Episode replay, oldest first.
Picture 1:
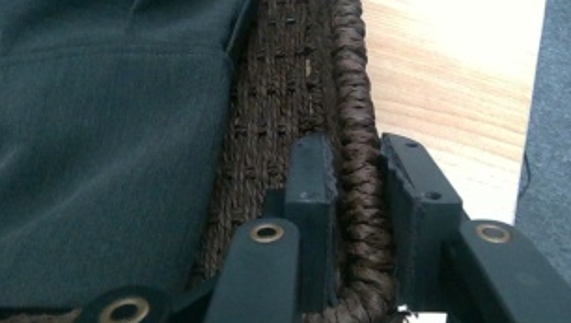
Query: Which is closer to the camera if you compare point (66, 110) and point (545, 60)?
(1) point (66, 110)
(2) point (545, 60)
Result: 1
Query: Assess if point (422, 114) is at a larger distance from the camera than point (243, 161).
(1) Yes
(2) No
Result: 1
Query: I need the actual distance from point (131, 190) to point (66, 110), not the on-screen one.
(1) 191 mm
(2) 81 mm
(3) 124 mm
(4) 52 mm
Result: 4
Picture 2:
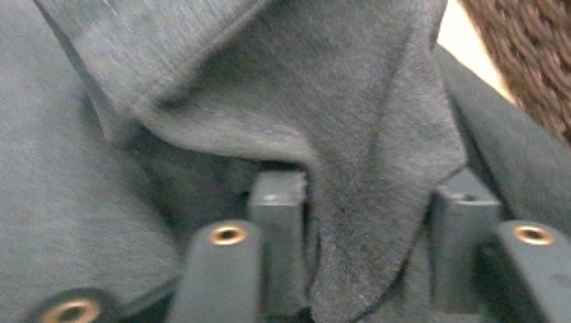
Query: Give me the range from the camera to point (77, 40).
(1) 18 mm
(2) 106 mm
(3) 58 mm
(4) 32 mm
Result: 2
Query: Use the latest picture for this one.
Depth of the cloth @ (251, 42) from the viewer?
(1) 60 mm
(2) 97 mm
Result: 2
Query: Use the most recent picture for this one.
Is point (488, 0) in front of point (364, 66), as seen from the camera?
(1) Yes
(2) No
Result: 2
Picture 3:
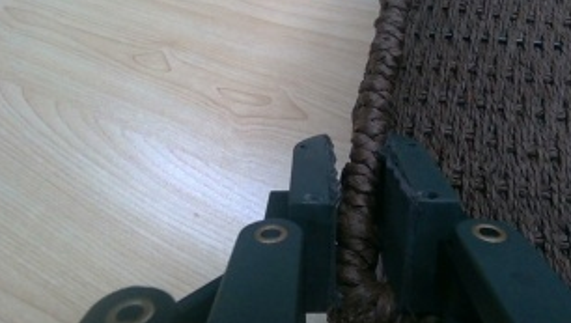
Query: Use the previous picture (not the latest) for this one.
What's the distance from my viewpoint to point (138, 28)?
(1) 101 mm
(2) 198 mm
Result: 1
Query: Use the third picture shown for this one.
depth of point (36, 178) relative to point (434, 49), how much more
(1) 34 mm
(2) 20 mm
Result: 1
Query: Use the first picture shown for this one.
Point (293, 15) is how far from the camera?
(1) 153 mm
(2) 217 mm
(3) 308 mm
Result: 2
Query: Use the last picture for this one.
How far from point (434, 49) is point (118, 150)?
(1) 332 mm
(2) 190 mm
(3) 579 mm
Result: 2
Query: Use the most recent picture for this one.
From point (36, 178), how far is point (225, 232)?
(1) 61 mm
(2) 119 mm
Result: 2
